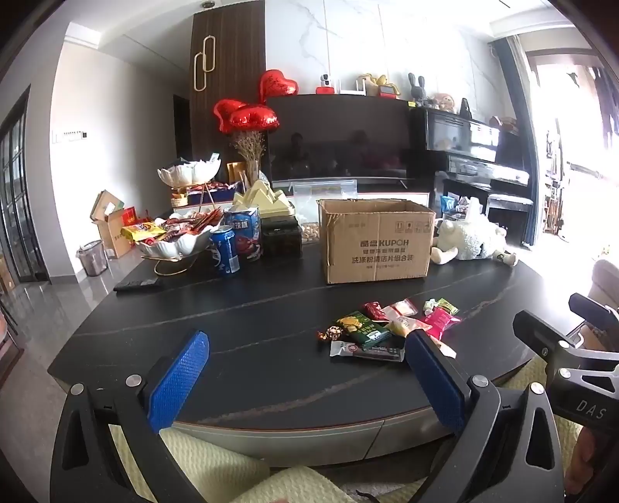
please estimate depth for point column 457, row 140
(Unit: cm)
~156.8 cm.
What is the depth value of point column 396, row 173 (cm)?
~183.9 cm.
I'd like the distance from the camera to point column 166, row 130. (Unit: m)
~2.836 m.
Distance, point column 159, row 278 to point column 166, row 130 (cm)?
~363.7 cm.
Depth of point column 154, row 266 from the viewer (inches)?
~24.3 in.
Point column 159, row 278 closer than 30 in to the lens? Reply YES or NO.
YES.
